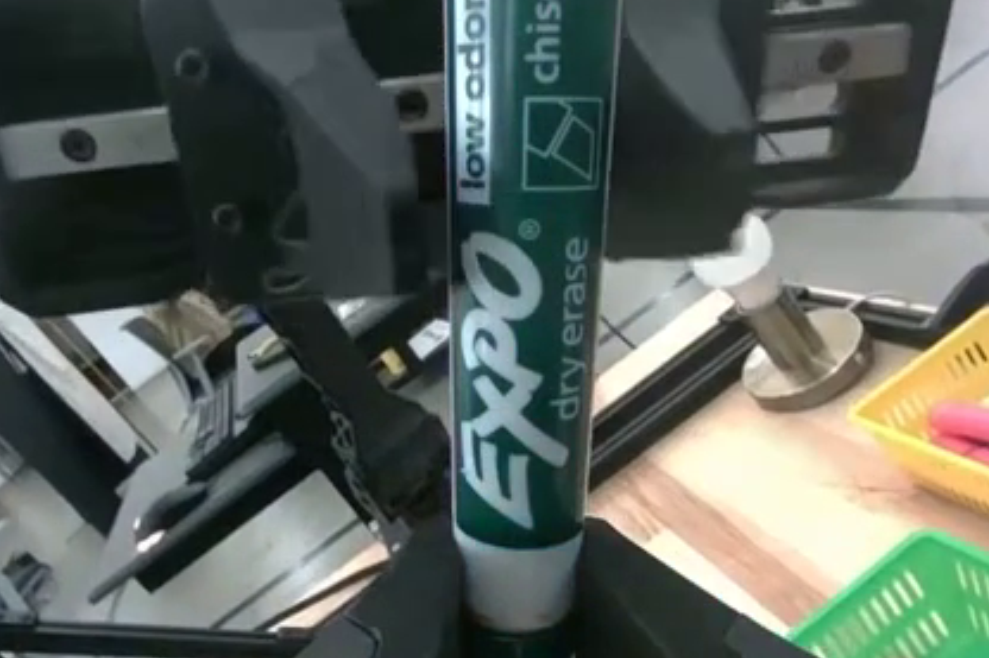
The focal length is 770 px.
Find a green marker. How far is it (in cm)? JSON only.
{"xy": [528, 27], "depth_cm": 7.0}
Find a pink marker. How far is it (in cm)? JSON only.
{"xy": [973, 421], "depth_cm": 42.1}
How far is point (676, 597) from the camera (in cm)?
7.9
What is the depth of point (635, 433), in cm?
65.4
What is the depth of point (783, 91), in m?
0.146
